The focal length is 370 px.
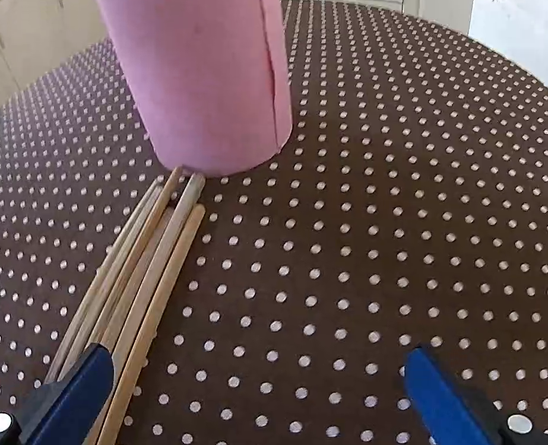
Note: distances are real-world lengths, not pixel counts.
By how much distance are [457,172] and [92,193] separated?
0.636ft

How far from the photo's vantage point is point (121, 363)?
0.389ft

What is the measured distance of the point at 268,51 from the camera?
14.6 centimetres

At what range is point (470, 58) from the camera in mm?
251

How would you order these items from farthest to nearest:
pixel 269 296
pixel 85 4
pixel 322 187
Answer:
pixel 85 4 → pixel 322 187 → pixel 269 296

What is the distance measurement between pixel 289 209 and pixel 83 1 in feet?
6.725

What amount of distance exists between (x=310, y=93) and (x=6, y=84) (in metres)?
1.642

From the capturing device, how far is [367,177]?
17.2 centimetres

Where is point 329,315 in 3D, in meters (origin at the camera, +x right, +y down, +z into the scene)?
(0.020, 0.034, 0.130)

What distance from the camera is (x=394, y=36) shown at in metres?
0.276

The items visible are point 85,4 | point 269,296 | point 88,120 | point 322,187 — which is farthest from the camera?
point 85,4

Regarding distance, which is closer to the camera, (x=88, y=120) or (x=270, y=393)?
(x=270, y=393)

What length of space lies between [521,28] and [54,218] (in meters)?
0.662

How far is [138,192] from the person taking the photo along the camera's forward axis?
0.181 meters

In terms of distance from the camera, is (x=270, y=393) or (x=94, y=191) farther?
(x=94, y=191)

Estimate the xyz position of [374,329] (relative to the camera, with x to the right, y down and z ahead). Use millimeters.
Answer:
(36, 38, 125)

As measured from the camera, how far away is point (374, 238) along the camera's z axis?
0.491 feet

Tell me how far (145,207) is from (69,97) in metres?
0.183

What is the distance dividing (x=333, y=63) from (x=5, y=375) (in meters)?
0.276

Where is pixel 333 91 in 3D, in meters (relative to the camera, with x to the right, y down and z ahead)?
(0.038, -0.083, 0.221)

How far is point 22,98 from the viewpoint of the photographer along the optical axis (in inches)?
11.53

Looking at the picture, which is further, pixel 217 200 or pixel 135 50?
pixel 217 200

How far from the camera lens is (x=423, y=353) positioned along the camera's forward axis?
99 millimetres
